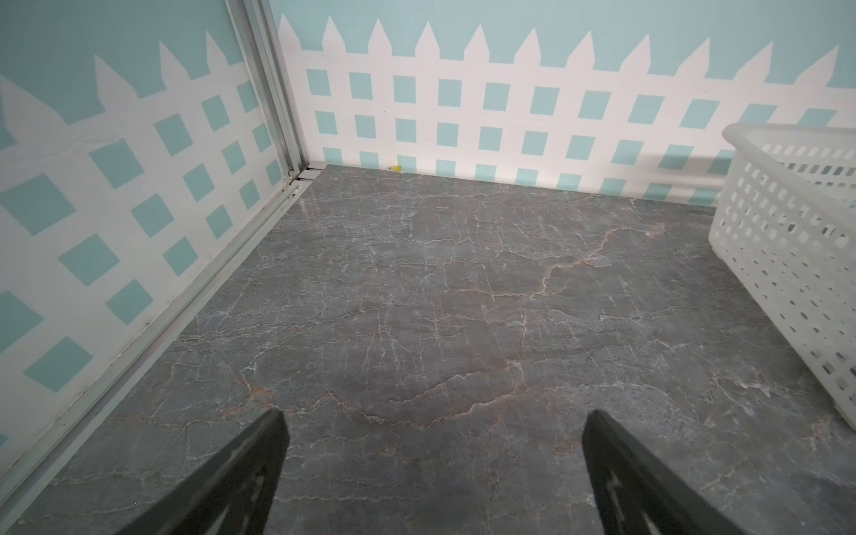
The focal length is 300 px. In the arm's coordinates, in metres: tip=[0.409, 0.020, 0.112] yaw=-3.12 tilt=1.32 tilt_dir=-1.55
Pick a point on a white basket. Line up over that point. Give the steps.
White basket: pixel (783, 231)
Where the gripper would land: (425, 512)
Gap right in the picture ~ 0.269 m
Gap up in the picture ~ 0.144 m
Picture right, in the arm's axes = (cos(yaw), sin(yaw)) = (cos(-3.12), sin(-3.12)) = (-1.000, -0.022)
Picture up, in the arm's axes = (-sin(yaw), cos(yaw)) = (0.022, -1.000)
Move = gap right * picture right + gap up * picture up = 0.269 * (-1.000, -0.022) + 0.144 * (0.022, -1.000) = (-0.266, -0.150) m
New position = tip + move = (0.409, 0.020) + (-0.266, -0.150) = (0.143, -0.130) m
Length of the move = sqrt((-0.266)**2 + (-0.150)**2) = 0.305 m
Already lined up (within 0.02 m)? 0.305 >= 0.02, so no
